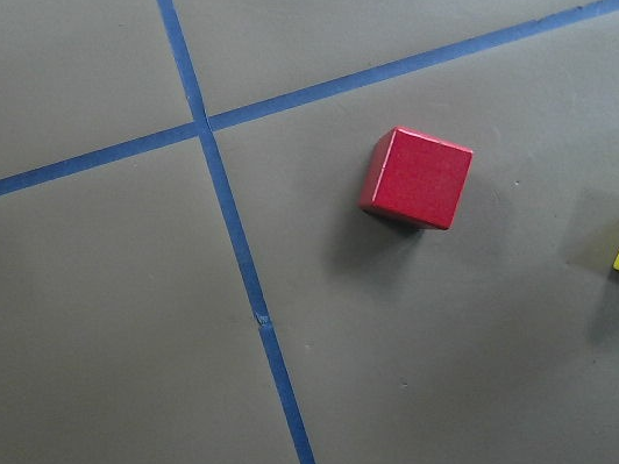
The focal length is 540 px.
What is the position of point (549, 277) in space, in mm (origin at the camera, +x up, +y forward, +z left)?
(-30, 370, -160)

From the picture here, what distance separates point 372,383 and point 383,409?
19 millimetres

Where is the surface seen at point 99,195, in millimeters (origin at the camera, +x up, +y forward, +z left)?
(23, 345, 136)

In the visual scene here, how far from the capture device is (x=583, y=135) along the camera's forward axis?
369 millimetres

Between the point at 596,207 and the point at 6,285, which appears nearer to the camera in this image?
the point at 6,285

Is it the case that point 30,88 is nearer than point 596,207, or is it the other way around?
point 30,88

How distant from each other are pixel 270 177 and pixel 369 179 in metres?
0.064

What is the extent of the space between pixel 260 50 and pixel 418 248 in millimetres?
167

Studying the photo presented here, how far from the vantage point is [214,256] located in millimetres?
351

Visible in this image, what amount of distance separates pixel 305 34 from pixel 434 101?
0.096 meters

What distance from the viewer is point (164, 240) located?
1.144 feet

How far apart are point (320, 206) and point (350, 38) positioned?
112 mm

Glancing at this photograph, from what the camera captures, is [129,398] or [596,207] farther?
[596,207]

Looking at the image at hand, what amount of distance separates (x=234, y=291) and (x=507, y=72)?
0.233m

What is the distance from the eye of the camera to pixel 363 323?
360 mm

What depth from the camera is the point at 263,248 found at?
35.4cm

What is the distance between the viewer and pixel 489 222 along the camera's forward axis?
1.199 ft

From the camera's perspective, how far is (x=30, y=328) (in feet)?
1.124

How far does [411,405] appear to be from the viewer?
0.364 m

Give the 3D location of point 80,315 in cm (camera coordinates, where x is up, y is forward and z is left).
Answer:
(-5.4, 34.5, 14.8)

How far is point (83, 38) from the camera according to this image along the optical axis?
1.121ft
